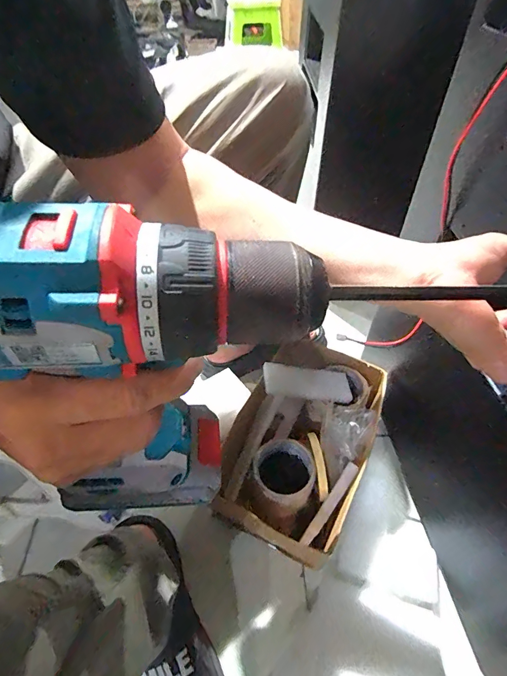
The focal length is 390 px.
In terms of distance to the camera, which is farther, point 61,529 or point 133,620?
point 61,529

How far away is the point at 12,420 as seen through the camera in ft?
0.534

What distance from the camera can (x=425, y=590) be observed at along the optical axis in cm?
52.4

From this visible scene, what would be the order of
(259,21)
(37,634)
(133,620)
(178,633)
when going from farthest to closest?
(259,21) → (178,633) → (133,620) → (37,634)

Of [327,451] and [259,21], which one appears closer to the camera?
[327,451]

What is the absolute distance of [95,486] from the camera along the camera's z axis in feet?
0.831

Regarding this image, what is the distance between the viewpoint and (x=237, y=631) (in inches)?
19.72

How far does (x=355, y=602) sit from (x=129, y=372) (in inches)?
19.35

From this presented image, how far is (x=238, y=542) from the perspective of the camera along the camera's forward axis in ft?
1.871

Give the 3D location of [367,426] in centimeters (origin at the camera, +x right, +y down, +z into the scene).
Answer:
(16.8, 13.0, 56.8)

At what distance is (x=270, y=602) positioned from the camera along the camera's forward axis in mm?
524

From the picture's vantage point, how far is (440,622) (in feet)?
1.665

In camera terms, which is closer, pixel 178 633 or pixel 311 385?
pixel 178 633

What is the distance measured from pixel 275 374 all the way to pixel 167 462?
1.189 feet

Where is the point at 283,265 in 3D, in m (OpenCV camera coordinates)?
(0.011, -0.027, 0.143)

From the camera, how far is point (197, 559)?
21.71 inches

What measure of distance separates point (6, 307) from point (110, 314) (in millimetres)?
33

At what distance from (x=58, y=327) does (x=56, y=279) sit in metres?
0.016

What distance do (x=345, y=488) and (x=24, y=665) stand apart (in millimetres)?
413

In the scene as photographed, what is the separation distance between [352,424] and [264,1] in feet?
8.025

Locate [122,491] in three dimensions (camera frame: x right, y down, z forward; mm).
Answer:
(-89, 104, 260)

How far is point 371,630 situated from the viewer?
456mm

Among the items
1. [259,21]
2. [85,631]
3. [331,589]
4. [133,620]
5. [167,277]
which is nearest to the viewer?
[167,277]
